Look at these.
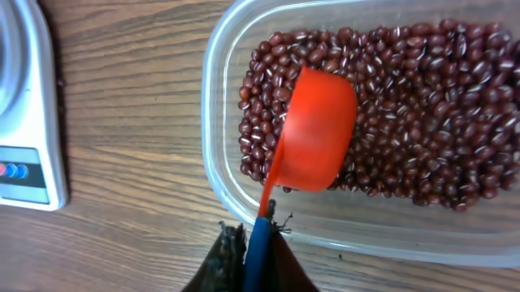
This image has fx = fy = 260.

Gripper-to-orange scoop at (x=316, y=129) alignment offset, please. Right: 25 mm / up: 31 mm.
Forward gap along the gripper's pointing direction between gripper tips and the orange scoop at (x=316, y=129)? About 33 mm.
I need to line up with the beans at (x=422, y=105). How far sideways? Right: 87 mm.
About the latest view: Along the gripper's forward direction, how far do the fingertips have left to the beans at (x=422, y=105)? About 64 mm.
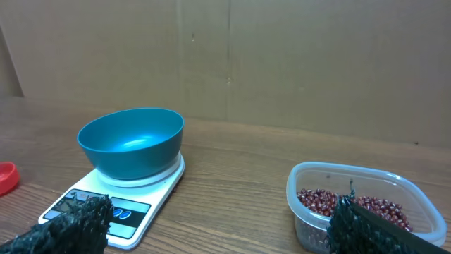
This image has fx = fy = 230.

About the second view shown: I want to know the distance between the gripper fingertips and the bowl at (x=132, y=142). About 396 mm.
